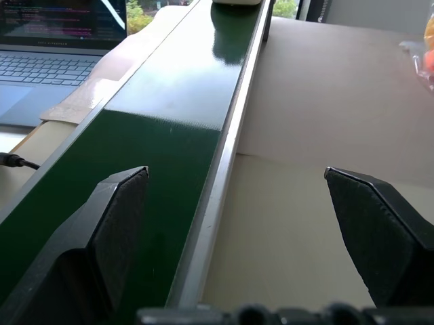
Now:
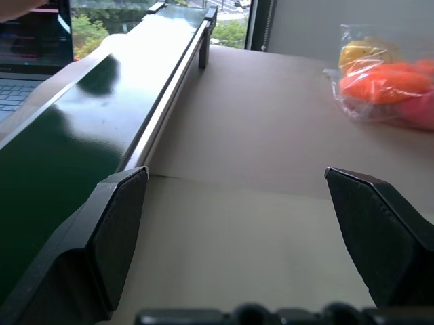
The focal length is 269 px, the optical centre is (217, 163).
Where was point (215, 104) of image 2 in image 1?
[285, 80]
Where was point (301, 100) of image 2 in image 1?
[379, 77]
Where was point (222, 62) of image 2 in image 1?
[285, 35]
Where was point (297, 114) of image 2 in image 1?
[377, 93]
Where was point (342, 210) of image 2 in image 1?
on the gripper
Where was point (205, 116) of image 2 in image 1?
[276, 93]
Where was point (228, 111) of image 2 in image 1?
[300, 88]
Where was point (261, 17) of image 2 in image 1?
out of view
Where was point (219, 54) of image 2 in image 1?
[280, 26]
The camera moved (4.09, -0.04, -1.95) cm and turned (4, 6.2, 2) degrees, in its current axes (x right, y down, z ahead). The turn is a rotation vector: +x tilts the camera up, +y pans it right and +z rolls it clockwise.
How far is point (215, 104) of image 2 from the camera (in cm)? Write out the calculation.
In image 1: (285, 80)
Lens distortion: small
With the camera's turn undone = (285, 80) rotated by (-4, -6.2, -2) degrees = (251, 100)
Disparity in x = 251 - 215 = 36 px
Pixels from centre = 251 - 217 = 34 px
Depth = (focal length * move right - pixels from centre * move ahead) / disparity = (269 * 4.09 - 34 * (-1.95)) / 36 = (1100.21 - (-66.3)) / 36 = 1166.51 / 36 = 32.4 cm
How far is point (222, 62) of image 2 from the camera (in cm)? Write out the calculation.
In image 1: (285, 35)
Lens distortion: small
With the camera's turn undone = (285, 35) rotated by (-4, -6.2, -2) degrees = (249, 58)
Disparity in x = 249 - 222 = 27 px
Pixels from centre = 249 - 217 = 32 px
Depth = (focal length * move right - pixels from centre * move ahead) / disparity = (269 * 4.09 - 32 * (-1.95)) / 27 = (1100.21 - (-62.4)) / 27 = 1162.61 / 27 = 43.1 cm
